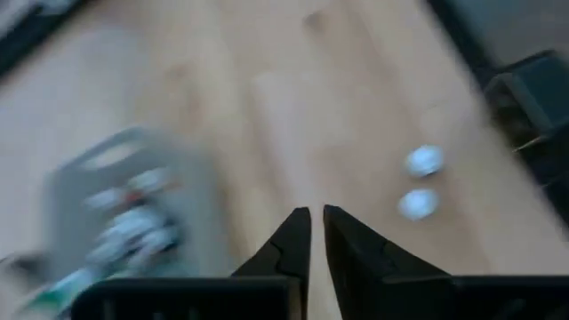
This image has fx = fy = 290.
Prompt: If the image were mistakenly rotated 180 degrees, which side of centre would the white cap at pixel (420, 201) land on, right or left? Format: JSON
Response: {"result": "left"}

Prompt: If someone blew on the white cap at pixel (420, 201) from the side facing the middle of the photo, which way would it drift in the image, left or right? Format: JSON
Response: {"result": "right"}

